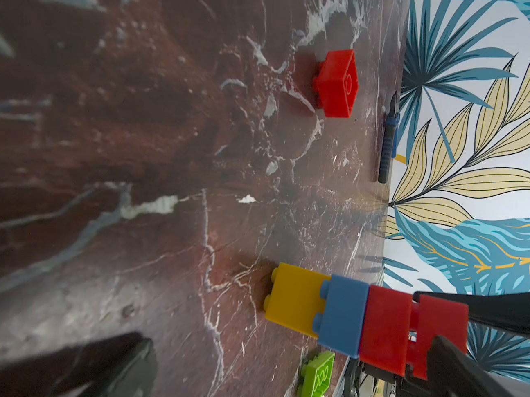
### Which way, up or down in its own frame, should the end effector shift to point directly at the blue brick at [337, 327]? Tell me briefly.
You'd move down.

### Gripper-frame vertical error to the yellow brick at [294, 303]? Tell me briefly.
It's 1.4 inches down.

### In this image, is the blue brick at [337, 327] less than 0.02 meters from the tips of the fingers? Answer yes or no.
No

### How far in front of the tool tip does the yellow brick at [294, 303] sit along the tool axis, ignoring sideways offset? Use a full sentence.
The along-axis distance from the fingertips to the yellow brick at [294, 303] works out to 2.0 inches.

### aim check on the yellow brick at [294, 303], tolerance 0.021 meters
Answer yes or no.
No

